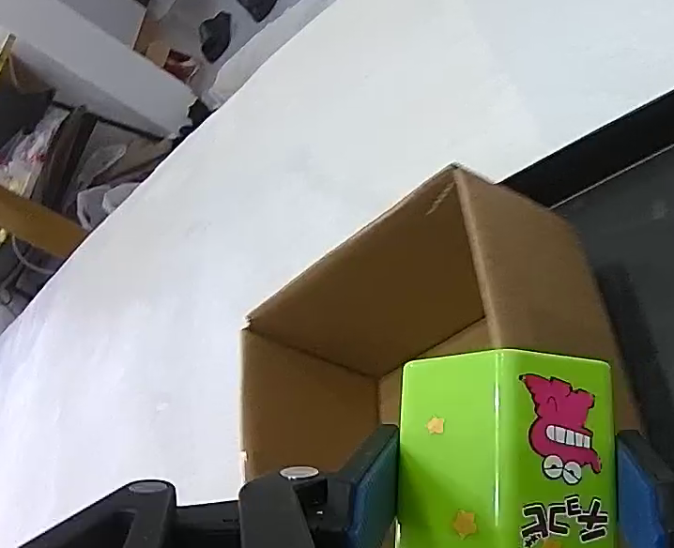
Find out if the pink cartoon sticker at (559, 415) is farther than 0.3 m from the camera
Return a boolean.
False
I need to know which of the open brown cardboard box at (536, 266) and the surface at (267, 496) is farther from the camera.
The open brown cardboard box at (536, 266)
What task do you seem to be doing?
Moving a green container into or out of a box.
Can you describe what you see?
My gripper is holding a bright green container with a pink cartoon character on it over an open brown cardboard box on a white surface, with some clutter in the background.
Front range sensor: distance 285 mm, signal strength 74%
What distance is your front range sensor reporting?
My front range sensor is reporting 285 mm.
